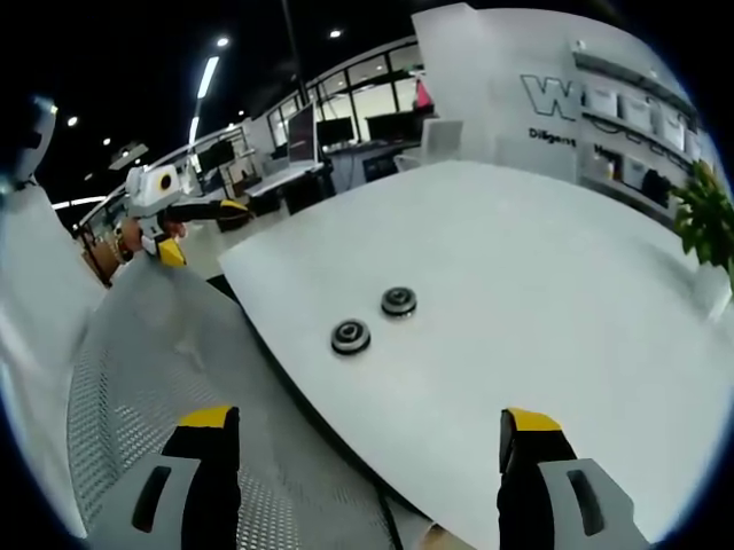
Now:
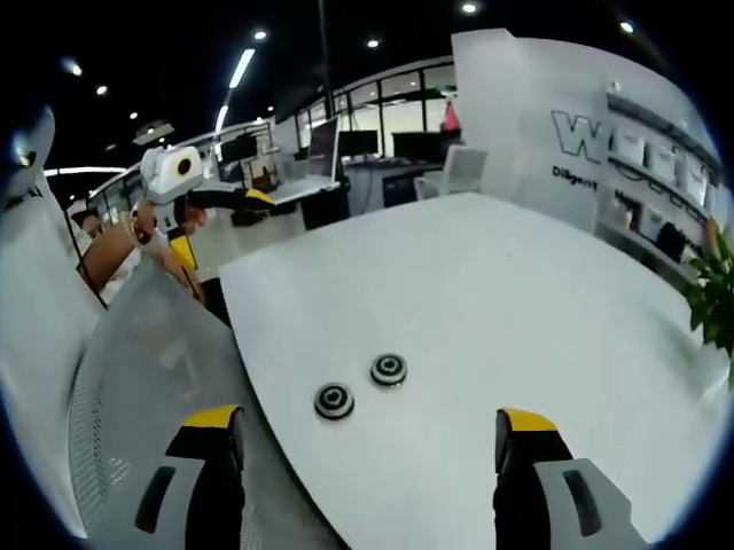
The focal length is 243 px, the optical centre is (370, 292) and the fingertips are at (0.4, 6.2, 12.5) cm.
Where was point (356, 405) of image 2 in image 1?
[372, 337]
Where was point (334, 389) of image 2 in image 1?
[348, 324]
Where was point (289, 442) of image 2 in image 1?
[309, 385]
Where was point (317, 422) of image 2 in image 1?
[334, 359]
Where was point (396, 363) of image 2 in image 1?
[405, 294]
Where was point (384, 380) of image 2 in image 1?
[395, 311]
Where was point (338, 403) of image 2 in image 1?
[354, 336]
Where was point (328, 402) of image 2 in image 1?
[344, 336]
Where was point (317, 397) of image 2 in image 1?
[332, 334]
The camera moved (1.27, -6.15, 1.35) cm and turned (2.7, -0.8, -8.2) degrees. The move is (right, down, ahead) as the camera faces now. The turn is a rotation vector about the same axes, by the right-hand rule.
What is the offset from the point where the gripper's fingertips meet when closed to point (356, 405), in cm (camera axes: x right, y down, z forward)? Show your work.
Match in image 1: (372, 337)
Lens distortion: too large to triangulate
Depth ≈ 25.1 cm
Right of the camera ≈ -1.5 cm
Down from the camera ≈ 12.6 cm
From the fingertips = (right, down, depth) - fingertips = (-1.5, 12.6, 25.1) - (0.4, 6.2, 12.5) = (-1.9, 6.4, 12.6) cm
Between the fingers? no
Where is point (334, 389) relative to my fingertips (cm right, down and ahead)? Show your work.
Match in image 1: (348, 324)
Lens distortion: too large to triangulate
Depth ≈ 24.9 cm
Right of the camera ≈ -3.9 cm
Down from the camera ≈ 10.5 cm
From the fingertips = (right, down, depth) - fingertips = (-3.9, 10.5, 24.9) - (0.4, 6.2, 12.5) = (-4.3, 4.3, 12.4) cm
Between the fingers? no
